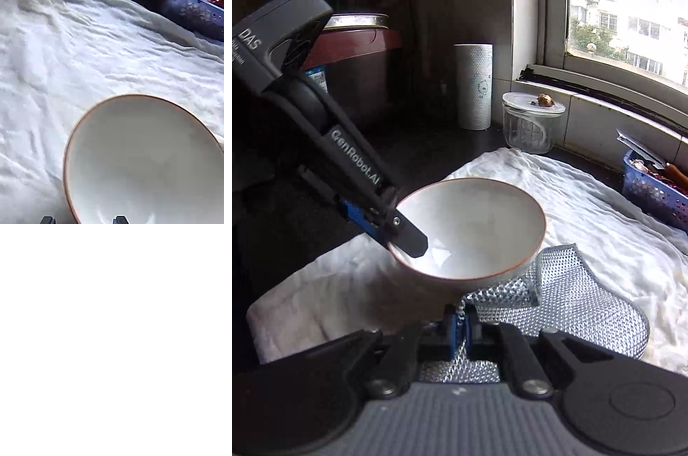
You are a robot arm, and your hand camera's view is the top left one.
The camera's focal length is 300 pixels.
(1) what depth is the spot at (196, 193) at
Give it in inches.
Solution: Roughly 7.2 in.
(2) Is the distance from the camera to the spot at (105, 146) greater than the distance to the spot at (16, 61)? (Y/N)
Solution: N.
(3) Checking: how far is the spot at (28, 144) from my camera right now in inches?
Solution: Roughly 8.3 in.
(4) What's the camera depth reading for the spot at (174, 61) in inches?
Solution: Roughly 12.8 in.
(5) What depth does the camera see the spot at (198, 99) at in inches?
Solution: Roughly 12.1 in.
